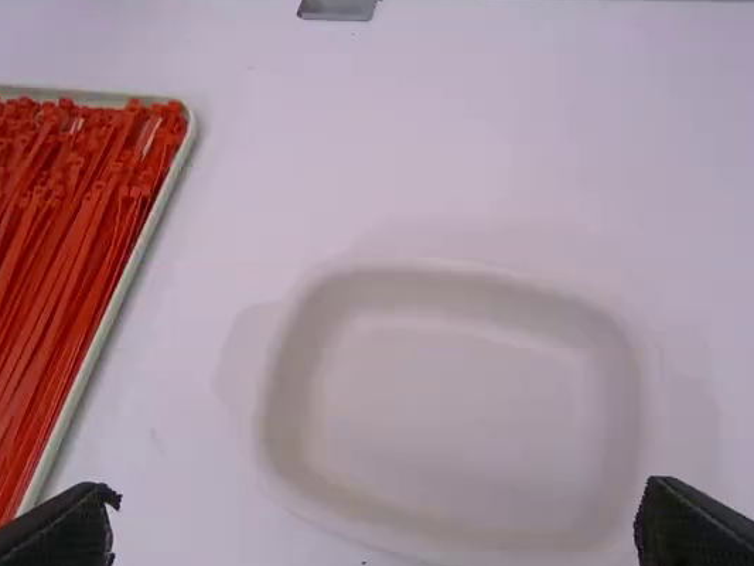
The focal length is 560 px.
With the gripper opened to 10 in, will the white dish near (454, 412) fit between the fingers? yes
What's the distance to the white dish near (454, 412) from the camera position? I'd say 30.1 cm.
